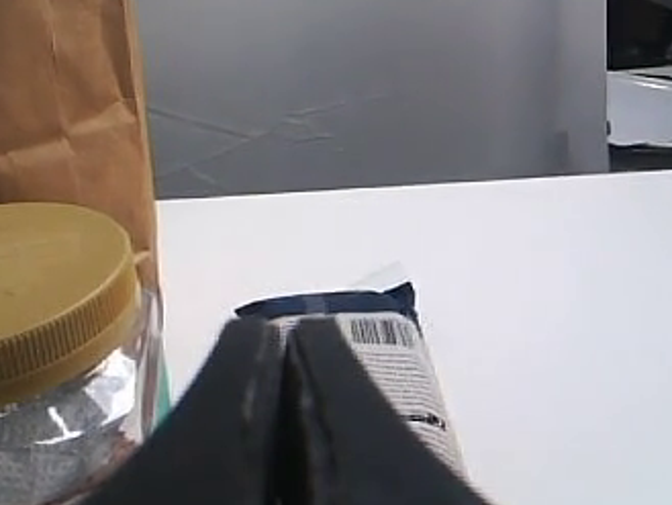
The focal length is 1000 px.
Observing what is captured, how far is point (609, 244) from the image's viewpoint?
619 millimetres

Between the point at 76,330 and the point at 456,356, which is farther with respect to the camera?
the point at 456,356

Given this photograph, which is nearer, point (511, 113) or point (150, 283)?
point (150, 283)

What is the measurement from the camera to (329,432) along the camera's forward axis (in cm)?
9.0

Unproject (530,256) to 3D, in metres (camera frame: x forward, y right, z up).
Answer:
(0.611, 0.115, -0.002)

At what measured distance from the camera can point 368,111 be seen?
93.8 centimetres

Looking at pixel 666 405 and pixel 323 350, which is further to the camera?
pixel 666 405

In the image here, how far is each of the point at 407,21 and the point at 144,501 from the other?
85.4 centimetres

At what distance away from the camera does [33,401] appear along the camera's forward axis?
27.4 cm

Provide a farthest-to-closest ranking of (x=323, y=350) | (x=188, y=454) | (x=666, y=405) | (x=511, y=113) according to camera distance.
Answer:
(x=511, y=113) → (x=666, y=405) → (x=323, y=350) → (x=188, y=454)

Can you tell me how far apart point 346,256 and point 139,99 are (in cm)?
18.8

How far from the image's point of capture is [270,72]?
0.92 m

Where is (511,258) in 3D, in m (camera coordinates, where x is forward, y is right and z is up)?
(0.610, 0.104, -0.003)

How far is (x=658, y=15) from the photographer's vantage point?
319.1 centimetres

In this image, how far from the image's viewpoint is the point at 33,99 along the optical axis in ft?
1.43

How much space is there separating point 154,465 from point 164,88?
0.87 meters

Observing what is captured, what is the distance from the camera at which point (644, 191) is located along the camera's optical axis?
26.84 inches

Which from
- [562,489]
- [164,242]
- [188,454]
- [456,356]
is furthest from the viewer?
[164,242]

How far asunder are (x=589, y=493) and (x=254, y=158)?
0.59 meters

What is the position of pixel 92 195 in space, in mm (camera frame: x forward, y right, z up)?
(463, -113, 26)

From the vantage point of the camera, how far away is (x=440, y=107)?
0.93 meters

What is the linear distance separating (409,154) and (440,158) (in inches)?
1.14

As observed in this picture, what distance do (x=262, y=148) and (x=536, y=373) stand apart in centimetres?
50.3
